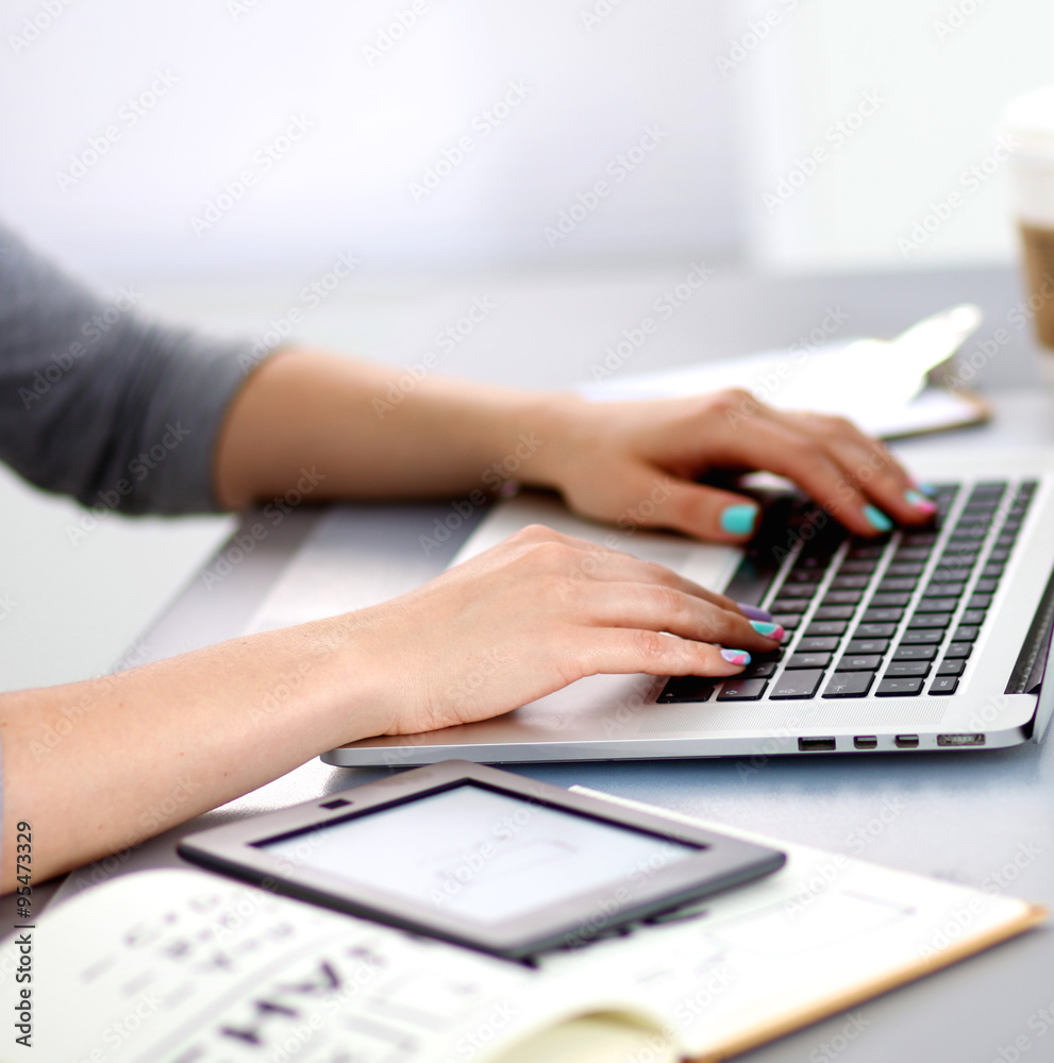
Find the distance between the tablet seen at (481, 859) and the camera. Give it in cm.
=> 66.0 cm
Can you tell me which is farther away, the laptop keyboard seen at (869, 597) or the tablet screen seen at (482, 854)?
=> the laptop keyboard
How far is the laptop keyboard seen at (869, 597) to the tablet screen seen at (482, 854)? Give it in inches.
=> 10.3 in
